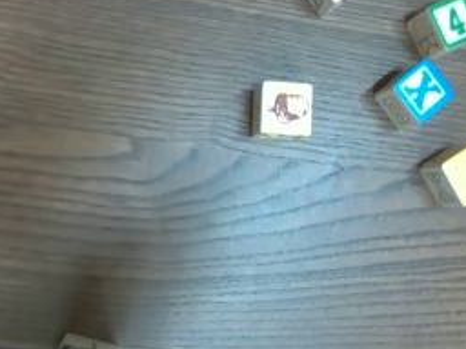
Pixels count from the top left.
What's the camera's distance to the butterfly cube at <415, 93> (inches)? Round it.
14 inches

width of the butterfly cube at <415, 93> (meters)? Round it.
0.04 meters

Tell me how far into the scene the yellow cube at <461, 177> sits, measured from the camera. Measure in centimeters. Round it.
36 centimeters

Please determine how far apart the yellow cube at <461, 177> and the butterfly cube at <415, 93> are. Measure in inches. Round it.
2 inches

